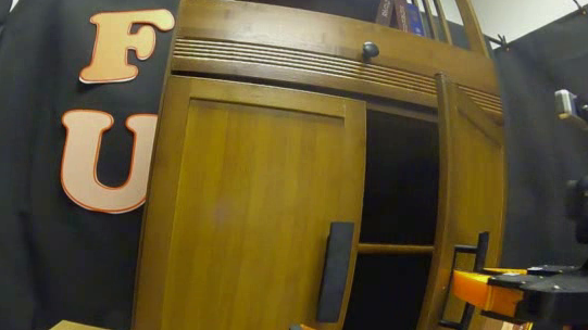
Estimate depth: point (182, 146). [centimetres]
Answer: 40.6 centimetres
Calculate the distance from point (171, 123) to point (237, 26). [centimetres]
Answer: 19.1 centimetres
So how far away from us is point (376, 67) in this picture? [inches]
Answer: 19.4 inches
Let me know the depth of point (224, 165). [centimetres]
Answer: 41.9 centimetres
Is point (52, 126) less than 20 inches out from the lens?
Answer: no
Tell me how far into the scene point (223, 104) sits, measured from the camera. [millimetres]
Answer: 429 millimetres
